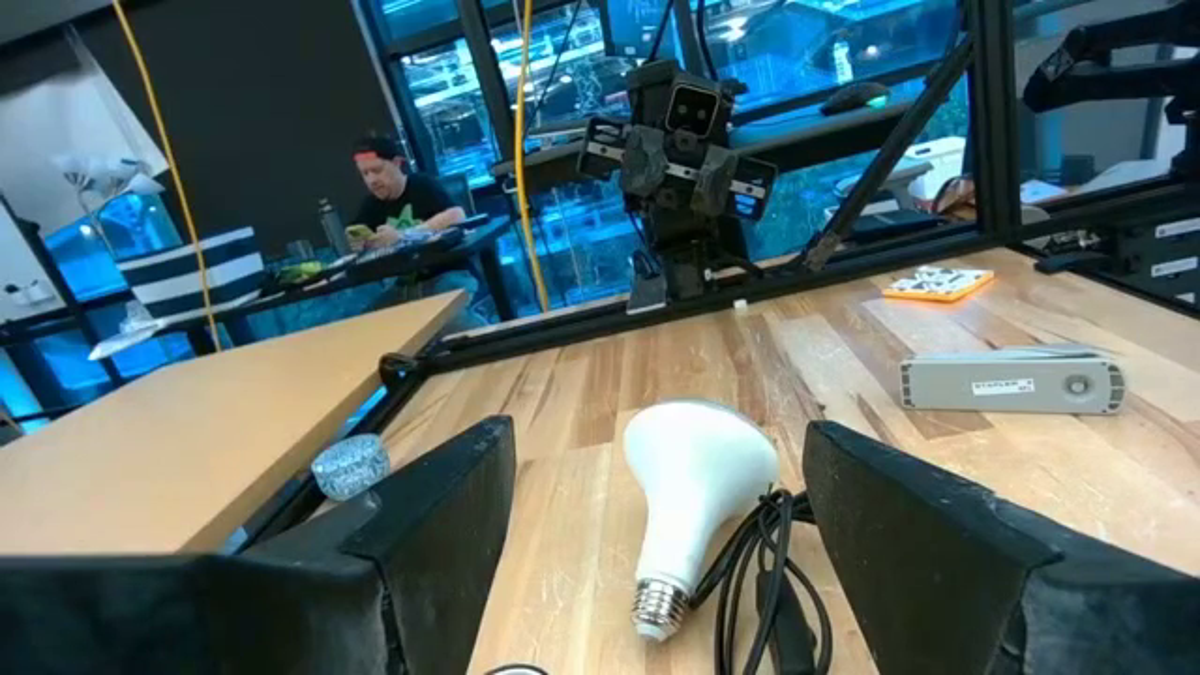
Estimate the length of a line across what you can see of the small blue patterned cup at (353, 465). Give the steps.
Real size ≈ 6.4 cm
Endpoints: (318, 483), (385, 450)
Size in the image = sqrt((385 - 318)^2 + (483 - 450)^2) = 75 px
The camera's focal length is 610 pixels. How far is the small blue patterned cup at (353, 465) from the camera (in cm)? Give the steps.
Depth = focal length * real size / size in the image = 610 * 6.4 / 75 = 52.1 cm
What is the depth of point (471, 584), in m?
0.072
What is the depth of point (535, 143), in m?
1.183
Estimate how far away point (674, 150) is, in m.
0.571
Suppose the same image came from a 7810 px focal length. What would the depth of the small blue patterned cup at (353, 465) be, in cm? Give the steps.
Depth = focal length * real size / size in the image = 7810 * 6.4 / 75 = 666.5 cm
